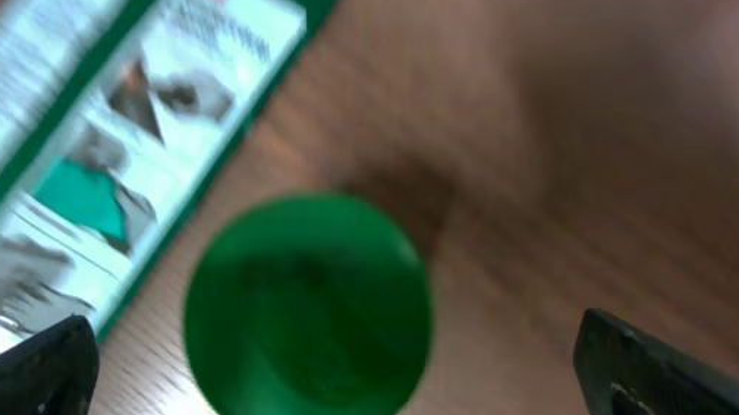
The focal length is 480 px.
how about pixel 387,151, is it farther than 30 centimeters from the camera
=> No.
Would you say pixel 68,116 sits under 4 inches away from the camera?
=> No.
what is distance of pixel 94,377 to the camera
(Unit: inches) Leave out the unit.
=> 3.7
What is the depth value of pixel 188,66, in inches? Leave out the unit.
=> 8.0
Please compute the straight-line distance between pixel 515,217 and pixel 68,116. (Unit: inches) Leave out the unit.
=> 7.9
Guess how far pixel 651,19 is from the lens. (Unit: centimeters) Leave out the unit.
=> 23.1
